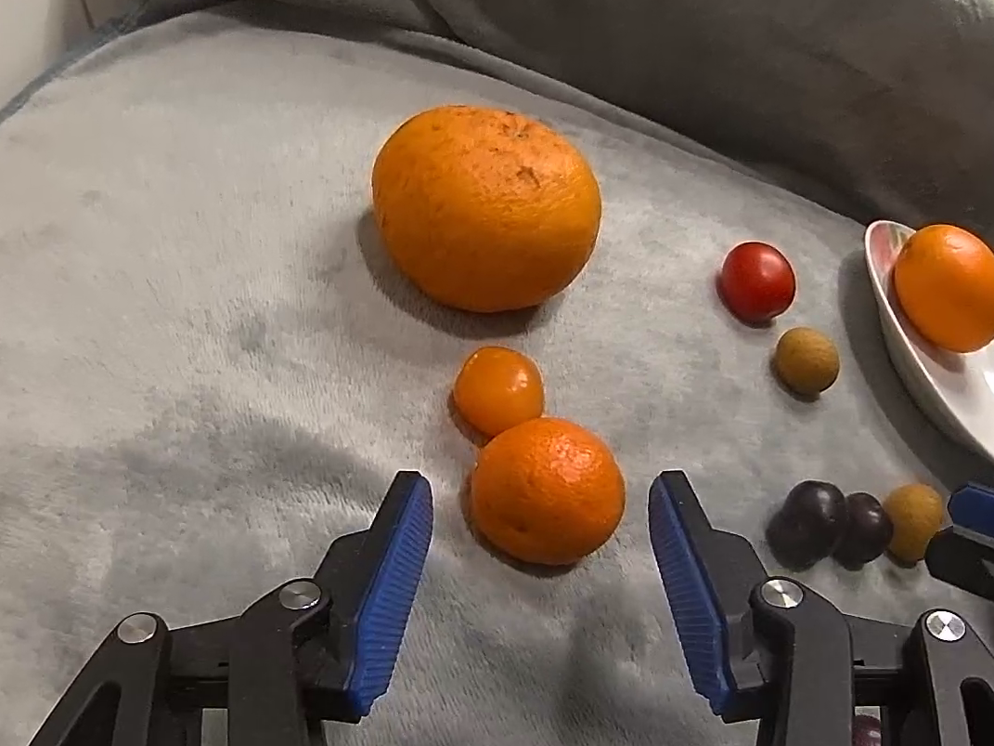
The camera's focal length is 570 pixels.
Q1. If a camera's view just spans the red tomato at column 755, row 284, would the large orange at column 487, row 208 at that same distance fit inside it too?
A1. No

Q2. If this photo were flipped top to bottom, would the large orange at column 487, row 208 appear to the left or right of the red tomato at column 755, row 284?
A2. Left

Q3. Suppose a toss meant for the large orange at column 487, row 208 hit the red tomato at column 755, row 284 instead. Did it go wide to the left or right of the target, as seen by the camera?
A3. Right

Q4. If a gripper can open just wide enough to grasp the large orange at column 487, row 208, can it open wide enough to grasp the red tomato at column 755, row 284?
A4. Yes

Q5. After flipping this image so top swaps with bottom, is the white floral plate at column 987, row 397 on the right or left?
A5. Right

